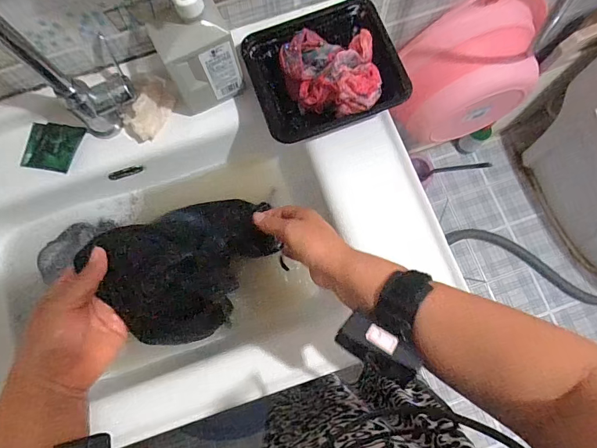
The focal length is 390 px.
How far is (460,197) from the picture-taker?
1.340m

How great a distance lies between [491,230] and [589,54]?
578 mm

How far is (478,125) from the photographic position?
2.798 ft

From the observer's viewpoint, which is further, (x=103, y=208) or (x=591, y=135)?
(x=591, y=135)

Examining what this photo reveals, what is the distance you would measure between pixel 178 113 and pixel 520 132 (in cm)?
117.1

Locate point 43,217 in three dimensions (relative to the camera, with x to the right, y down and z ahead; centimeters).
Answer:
(-41.1, -1.1, 62.2)

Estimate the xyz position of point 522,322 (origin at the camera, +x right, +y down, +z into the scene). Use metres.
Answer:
(0.175, 0.077, 0.301)

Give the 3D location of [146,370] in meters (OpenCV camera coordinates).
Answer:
(-0.213, 0.205, 0.538)

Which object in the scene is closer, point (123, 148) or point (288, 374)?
point (288, 374)

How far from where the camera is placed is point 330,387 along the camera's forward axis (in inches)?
28.41

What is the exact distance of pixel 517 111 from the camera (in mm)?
1242

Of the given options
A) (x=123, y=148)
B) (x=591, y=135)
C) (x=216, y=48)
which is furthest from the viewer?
(x=591, y=135)

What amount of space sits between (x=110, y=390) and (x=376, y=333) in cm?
37.7

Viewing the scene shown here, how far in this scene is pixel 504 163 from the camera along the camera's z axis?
1.345m

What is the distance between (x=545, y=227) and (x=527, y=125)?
13.71 inches

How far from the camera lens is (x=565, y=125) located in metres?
1.143

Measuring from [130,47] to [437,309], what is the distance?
0.520 m

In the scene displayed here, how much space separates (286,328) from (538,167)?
1130 mm

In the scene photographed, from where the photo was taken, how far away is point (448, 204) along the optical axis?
1.336 meters

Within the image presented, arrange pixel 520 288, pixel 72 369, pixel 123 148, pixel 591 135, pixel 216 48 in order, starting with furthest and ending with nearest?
pixel 520 288 → pixel 591 135 → pixel 123 148 → pixel 216 48 → pixel 72 369

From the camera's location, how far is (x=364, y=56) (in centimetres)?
47.8

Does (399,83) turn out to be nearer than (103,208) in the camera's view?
Yes

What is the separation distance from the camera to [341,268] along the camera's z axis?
14.52 inches
